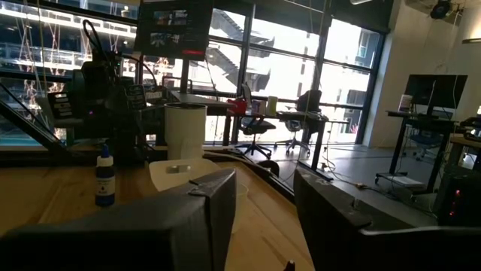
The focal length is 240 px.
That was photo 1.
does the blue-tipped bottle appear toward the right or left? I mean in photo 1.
left
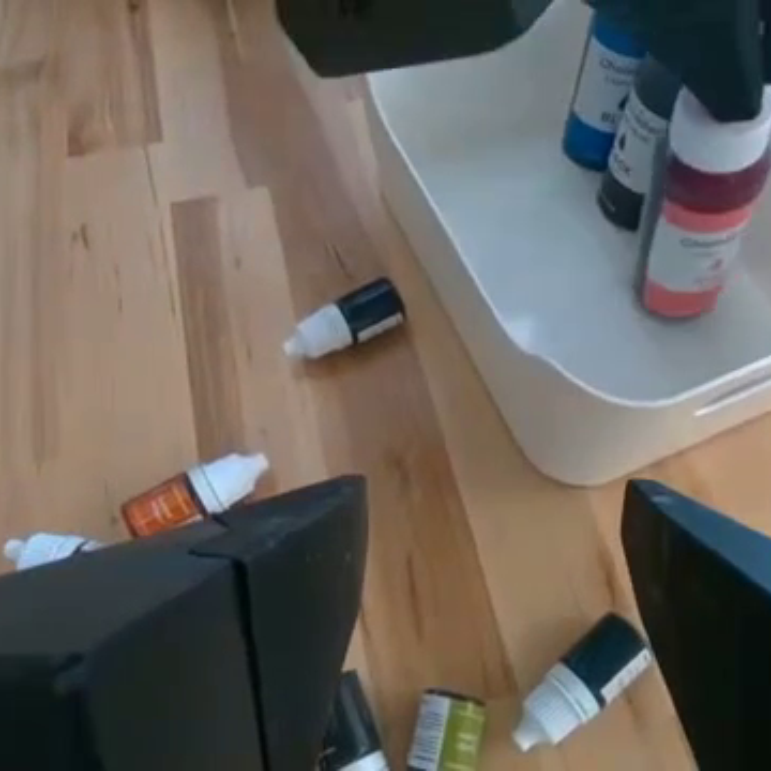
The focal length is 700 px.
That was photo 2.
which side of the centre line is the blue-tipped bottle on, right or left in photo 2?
right
